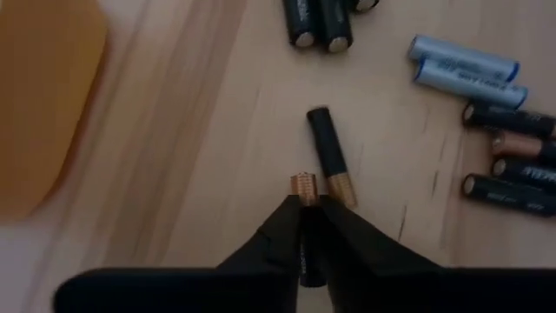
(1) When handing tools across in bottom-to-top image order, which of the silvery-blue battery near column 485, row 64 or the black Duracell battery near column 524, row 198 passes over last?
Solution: the silvery-blue battery
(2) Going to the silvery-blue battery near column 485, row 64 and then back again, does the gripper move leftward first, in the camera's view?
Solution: no
